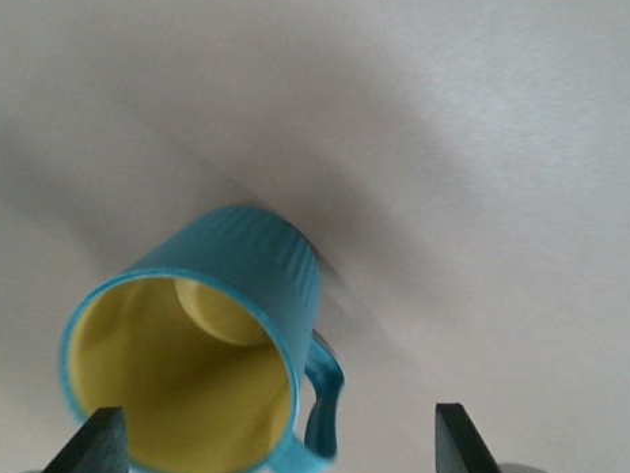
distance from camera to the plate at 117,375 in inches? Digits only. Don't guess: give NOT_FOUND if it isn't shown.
NOT_FOUND
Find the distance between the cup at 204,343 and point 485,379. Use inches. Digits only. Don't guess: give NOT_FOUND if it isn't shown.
5.4
